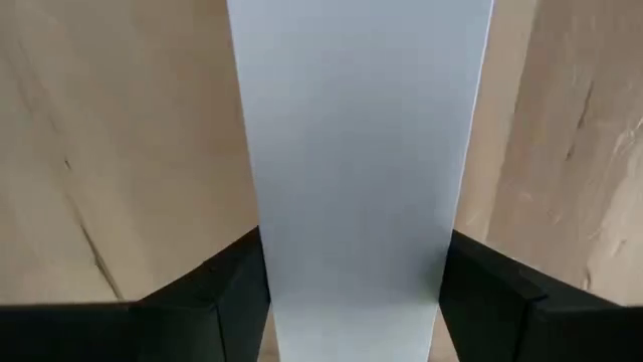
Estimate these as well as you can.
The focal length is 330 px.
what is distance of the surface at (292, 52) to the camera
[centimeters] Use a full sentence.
The surface at (292, 52) has a depth from the camera of 6.4 cm.
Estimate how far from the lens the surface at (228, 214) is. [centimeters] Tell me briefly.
The depth of the surface at (228, 214) is 14.5 cm.
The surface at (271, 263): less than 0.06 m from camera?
no
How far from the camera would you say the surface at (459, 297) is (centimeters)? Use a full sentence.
The distance between the lens and the surface at (459, 297) is 8.2 cm.
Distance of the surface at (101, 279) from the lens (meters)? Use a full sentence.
Relative to the camera, the surface at (101, 279) sits at a depth of 0.172 m.
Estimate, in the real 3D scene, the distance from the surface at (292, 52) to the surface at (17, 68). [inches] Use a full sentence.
The vector from the surface at (292, 52) to the surface at (17, 68) has a length of 4.9 in.
